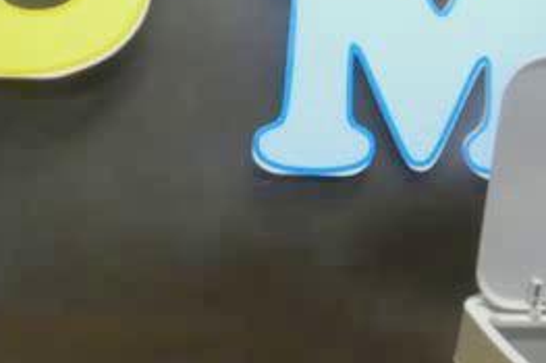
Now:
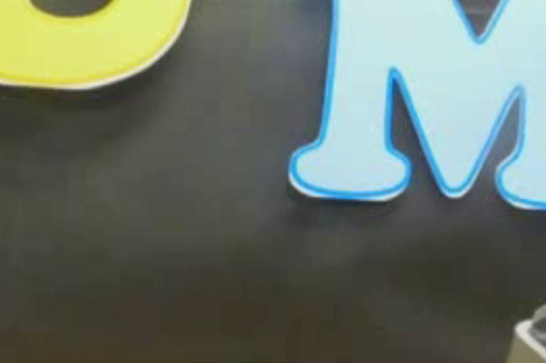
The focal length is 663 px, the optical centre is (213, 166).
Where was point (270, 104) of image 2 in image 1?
[238, 85]
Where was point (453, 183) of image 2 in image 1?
[419, 156]
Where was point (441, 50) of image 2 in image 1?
[403, 25]
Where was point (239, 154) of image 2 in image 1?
[209, 135]
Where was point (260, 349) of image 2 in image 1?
[238, 324]
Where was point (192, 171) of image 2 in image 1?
[162, 152]
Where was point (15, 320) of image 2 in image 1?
[2, 301]
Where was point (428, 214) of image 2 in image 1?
[395, 188]
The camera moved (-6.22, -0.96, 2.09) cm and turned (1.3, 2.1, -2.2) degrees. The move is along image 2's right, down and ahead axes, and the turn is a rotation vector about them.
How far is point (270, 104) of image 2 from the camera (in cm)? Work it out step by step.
Same point in image 1: (238, 85)
Lens distortion: too large to triangulate
Depth ≈ 74.1 cm
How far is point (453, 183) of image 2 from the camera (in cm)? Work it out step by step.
Same point in image 1: (419, 156)
Lens distortion: too large to triangulate
Depth ≈ 74.7 cm
